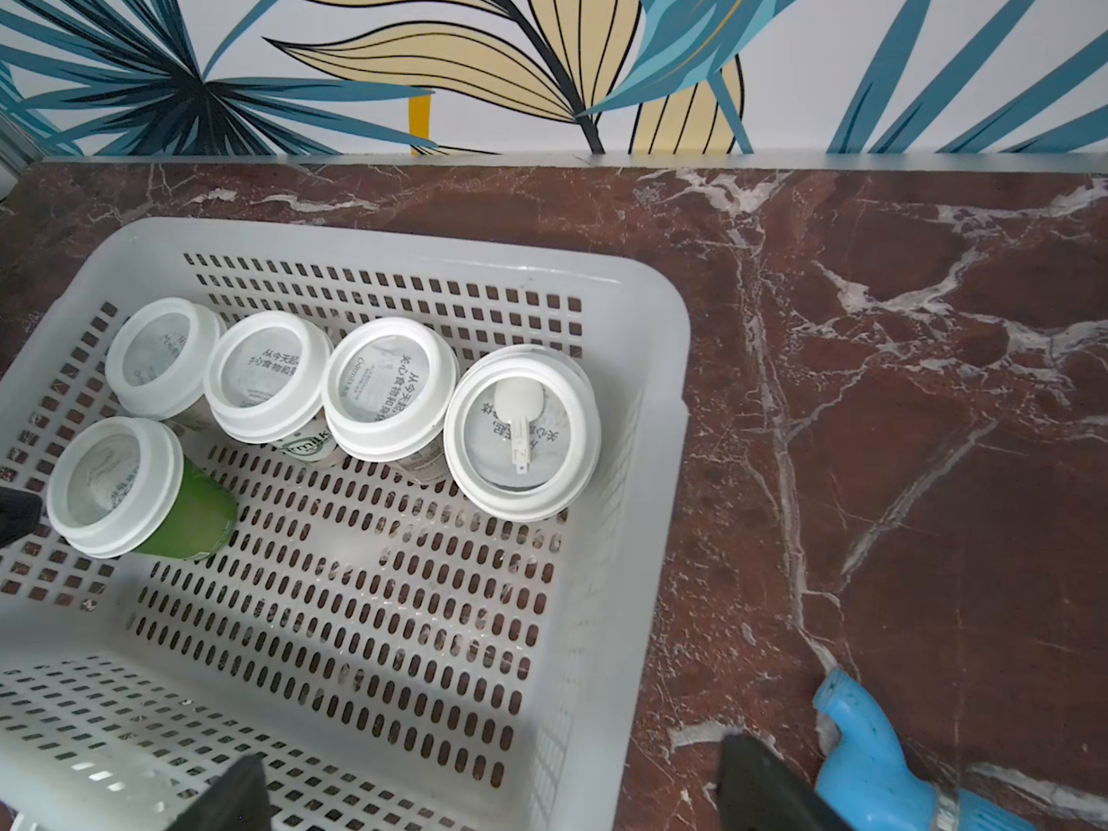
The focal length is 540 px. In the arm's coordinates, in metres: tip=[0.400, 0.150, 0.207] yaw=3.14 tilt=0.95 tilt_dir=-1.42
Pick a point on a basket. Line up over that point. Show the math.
Basket: at (403, 646)
Spot straight below the gripper: (552, 758)
Error right in the image: about -0.090 m
Error up in the image: about 0.049 m
Image right, in the arm's axes = (cos(yaw), sin(yaw)) = (cos(3.14), sin(3.14)) = (-1.000, 0.002)
Image up, in the arm's axes = (-sin(yaw), cos(yaw)) = (-0.002, -1.000)
Move = error right * image right + error up * image up = -0.090 * (-1.000, 0.002) + 0.049 * (-0.002, -1.000) = (0.090, -0.049) m
New position = tip + move = (0.400, 0.150) + (0.090, -0.049) = (0.490, 0.101) m
Distance to move = sqrt(0.090^2 + (-0.049)^2) = 0.102 m
Lined up already (within 0.02 m)? 0.102 >= 0.02, so no
